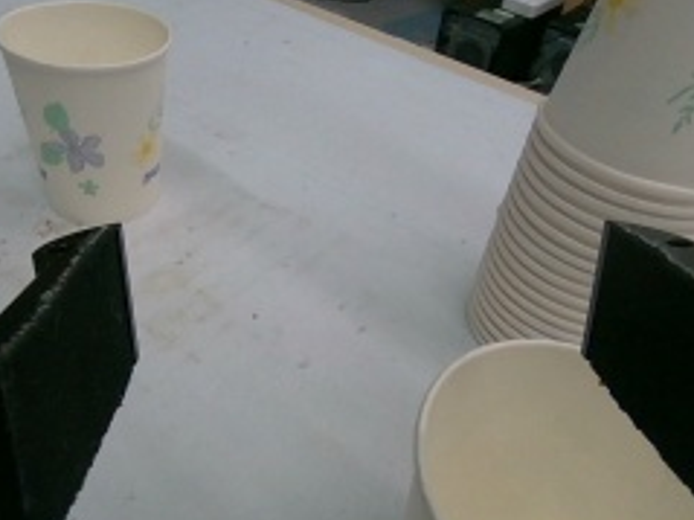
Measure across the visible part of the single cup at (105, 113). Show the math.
True size ≈ 5.6 cm
Edges: (21, 113), (161, 113)
Size in the image = 161 - 21 = 140 px
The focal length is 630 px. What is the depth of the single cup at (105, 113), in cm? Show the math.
Distance = focal length · true size / size in the image = 630 · 5.6 / 140 = 25.2 cm
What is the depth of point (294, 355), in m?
0.247
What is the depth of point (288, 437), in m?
0.219
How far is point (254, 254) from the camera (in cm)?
29.1
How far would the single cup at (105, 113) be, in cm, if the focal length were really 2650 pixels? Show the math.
Distance = focal length · true size / size in the image = 2650 · 5.6 / 140 = 106.0 cm
